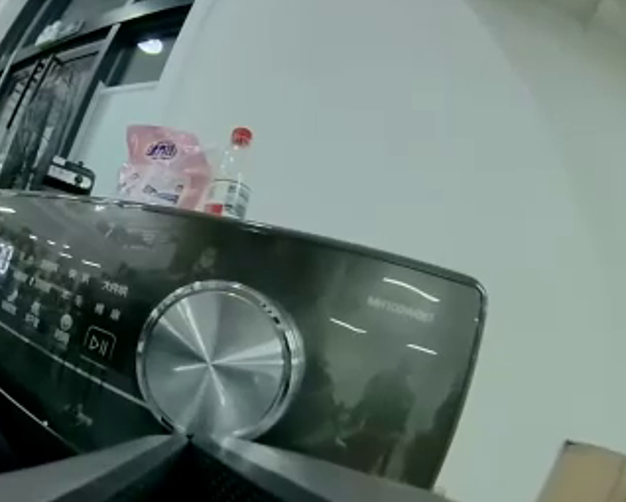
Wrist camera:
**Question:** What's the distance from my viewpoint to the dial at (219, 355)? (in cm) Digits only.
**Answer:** 9.5

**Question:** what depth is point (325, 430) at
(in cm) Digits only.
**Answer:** 10.5

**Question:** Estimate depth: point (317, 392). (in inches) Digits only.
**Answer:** 4.3

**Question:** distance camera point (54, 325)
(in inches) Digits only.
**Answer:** 4.4

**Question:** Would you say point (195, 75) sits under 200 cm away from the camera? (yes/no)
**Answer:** yes

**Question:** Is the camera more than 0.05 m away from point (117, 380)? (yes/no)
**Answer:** yes

